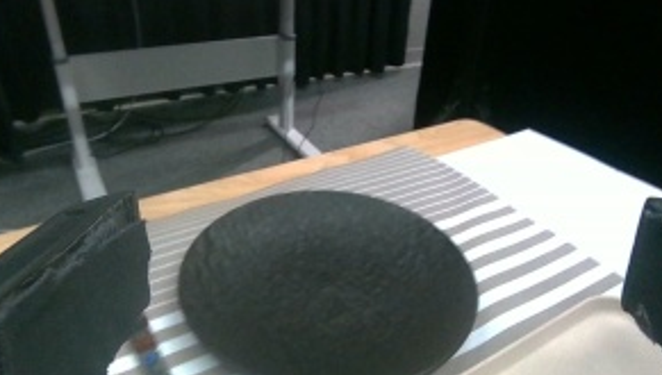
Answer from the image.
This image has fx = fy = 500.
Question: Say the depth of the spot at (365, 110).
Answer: 228.5 cm

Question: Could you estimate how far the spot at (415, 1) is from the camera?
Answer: 266.5 cm

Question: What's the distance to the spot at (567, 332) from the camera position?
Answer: 33.8 cm

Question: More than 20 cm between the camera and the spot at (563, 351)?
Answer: Yes

